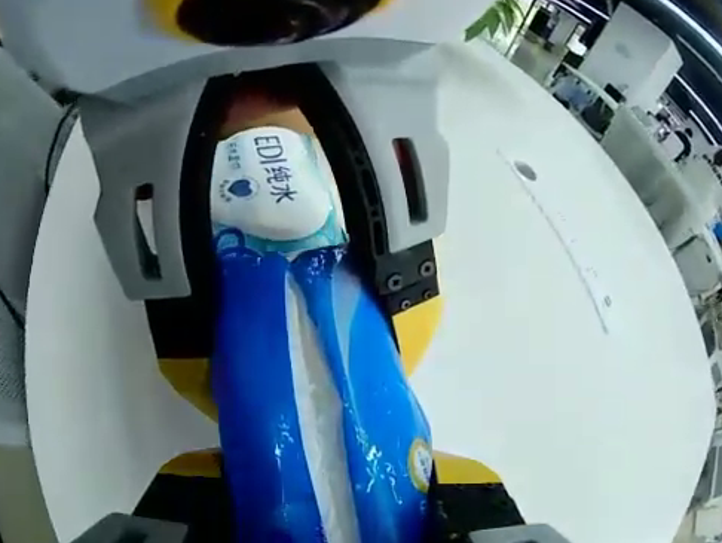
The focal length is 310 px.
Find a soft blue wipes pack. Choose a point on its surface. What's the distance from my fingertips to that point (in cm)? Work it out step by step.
Where the fingertips would meet: at (354, 435), depth ≈ 12.8 cm
Soft blue wipes pack: at (321, 421), depth ≈ 7.9 cm
Forward = object depth − fingertip depth = 7.9 − 12.8 = -4.9 cm
Right of the fingertips ≈ -1.3 cm
Down from the fingertips ≈ -2.5 cm
Straight-line distance = √(forward² + right² + down²) = √((-4.9)² + (-1.3)² + (-2.5)²) = 5.7 cm
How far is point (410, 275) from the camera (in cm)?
10.1
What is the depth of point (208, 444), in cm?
17.0
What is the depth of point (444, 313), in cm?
23.4
